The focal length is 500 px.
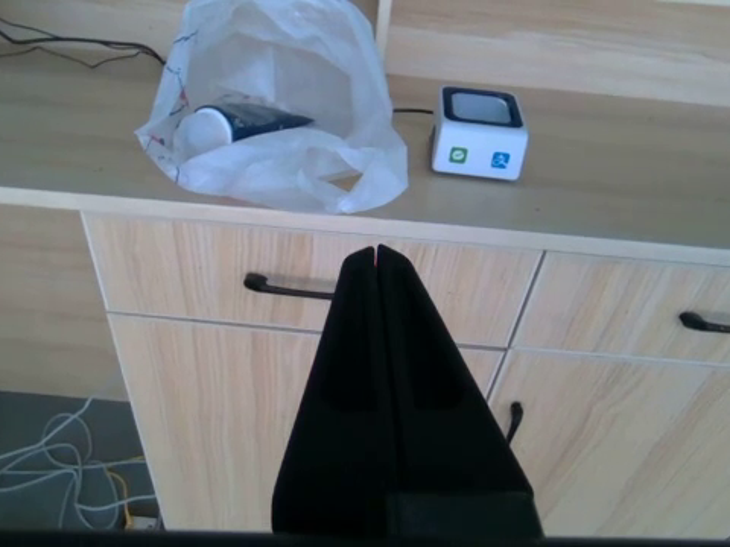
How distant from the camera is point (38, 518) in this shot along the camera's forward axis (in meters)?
1.118

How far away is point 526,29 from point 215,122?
55.7 cm

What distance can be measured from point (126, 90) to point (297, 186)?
0.423 meters

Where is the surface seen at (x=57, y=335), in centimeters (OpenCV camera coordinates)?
(-77.5, 15.7, 124.6)

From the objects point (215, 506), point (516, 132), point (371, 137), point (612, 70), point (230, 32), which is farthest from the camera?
point (612, 70)

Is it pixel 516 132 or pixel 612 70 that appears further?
pixel 612 70

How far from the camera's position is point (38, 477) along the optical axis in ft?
3.935

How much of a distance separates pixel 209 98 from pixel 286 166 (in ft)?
0.954

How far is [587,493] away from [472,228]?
19.05 inches

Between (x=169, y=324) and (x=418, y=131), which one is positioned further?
(x=418, y=131)

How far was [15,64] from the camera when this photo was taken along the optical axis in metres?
0.756

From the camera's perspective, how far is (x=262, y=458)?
0.699 metres

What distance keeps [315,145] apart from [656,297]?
0.373 metres

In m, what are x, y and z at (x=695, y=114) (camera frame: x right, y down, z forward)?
(0.531, -0.254, 0.832)

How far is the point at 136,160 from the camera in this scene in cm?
52.9

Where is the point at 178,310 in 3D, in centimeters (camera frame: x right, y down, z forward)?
(-20.1, 4.2, 54.4)

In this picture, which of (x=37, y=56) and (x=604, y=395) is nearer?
(x=604, y=395)

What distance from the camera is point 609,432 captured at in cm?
64.6

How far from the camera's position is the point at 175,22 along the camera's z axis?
0.810 metres

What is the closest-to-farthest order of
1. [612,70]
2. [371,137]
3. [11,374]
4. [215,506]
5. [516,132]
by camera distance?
[371,137] → [516,132] → [215,506] → [612,70] → [11,374]

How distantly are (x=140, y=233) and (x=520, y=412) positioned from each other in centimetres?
47.9

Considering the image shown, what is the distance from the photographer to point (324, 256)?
19.63 inches

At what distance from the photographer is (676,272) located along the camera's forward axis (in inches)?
19.89
